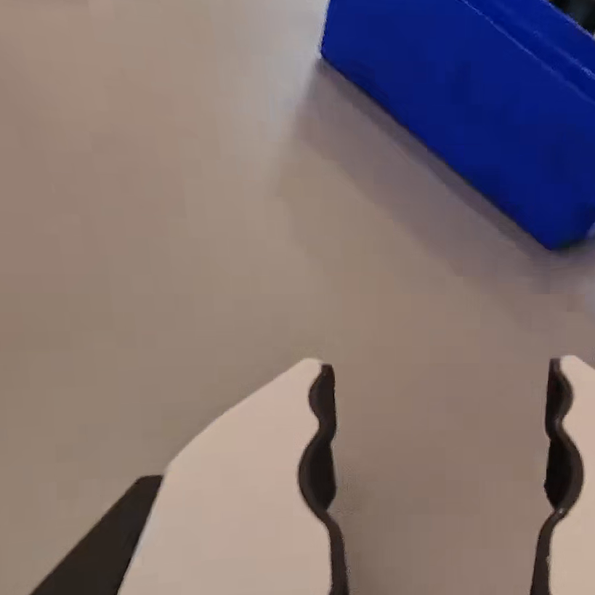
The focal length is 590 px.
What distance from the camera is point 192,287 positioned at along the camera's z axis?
0.940 feet

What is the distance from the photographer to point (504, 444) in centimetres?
26.3

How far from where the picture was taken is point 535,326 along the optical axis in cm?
35.1

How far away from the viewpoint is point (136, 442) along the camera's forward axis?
0.715 feet

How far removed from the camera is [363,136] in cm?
46.7

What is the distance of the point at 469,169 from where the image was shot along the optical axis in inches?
18.32

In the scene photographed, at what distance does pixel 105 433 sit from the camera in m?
0.218

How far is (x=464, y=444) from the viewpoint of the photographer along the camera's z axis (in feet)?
0.841

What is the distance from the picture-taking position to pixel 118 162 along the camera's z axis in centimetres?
34.3
